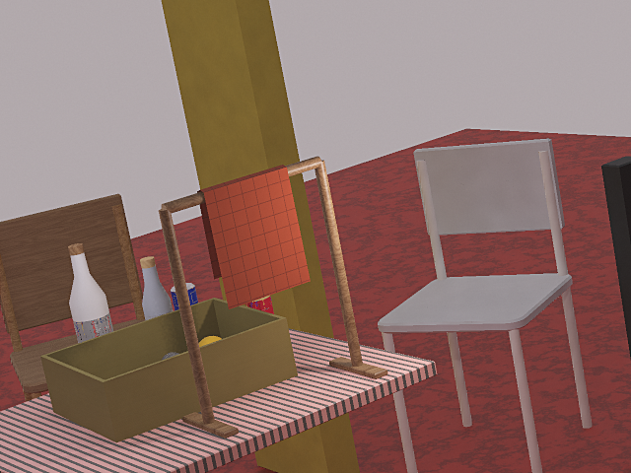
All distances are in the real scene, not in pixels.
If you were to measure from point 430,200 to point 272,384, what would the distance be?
1733 millimetres

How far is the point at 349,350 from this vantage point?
11.036 feet

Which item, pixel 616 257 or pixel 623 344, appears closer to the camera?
pixel 616 257

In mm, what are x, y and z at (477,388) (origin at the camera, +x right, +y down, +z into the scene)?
(512, 481, 5497)

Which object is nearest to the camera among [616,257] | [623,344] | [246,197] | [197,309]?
[246,197]

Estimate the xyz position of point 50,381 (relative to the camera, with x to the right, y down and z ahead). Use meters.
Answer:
(-0.524, 0.288, 3.444)

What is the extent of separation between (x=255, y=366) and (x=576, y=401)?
207.5cm

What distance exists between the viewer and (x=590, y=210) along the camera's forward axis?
7.454m

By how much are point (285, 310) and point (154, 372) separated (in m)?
1.566

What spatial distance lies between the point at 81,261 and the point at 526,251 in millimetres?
3707

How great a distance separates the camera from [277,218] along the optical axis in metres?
3.228

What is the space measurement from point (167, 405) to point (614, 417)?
2.110 meters

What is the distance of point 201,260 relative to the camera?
789.3cm

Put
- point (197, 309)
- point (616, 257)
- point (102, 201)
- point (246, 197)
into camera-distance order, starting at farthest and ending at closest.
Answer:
point (102, 201) > point (616, 257) > point (197, 309) > point (246, 197)

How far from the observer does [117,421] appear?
3.223m

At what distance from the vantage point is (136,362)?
3556 millimetres

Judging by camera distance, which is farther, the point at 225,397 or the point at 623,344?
the point at 623,344

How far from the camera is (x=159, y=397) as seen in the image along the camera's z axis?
10.705 ft

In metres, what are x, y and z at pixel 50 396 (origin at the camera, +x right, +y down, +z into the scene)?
(-0.528, 0.319, 3.469)

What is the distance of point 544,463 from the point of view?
4.792 meters

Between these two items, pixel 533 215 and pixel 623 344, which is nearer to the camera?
pixel 533 215

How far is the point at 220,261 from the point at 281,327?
0.274m

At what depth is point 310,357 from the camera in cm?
352.2
